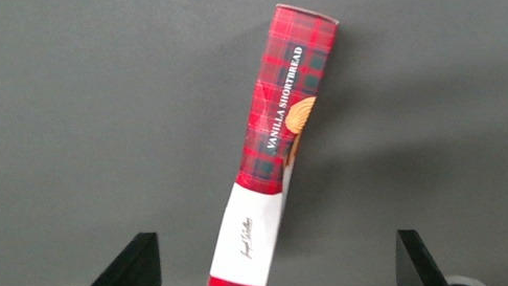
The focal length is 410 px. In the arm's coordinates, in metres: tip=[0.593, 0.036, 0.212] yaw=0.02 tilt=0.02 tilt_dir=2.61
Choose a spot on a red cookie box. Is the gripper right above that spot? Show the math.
Red cookie box: pixel (286, 118)
Spot straight below the gripper: (287, 160)
Offset right in the image ≈ 0.001 m
Offset up in the image ≈ 0.027 m
Image right, in the arm's axes = (cos(yaw), sin(yaw)) = (cos(0.02), sin(0.02)) = (1.000, 0.020)
Image up, in the arm's axes = (-sin(yaw), cos(yaw)) = (-0.020, 1.000)
Move = offset right · image right + offset up · image up = 0.001 · (1.000, 0.020) + 0.027 · (-0.020, 1.000) = (0.000, 0.027) m
Goal = tip + move = (0.593, 0.036) + (0.000, 0.027) = (0.593, 0.063) m
Length of the move = √(0.000² + 0.027²) = 0.027 m
Lined up (within 0.02 m)? 0.027 ≥ 0.02, so no
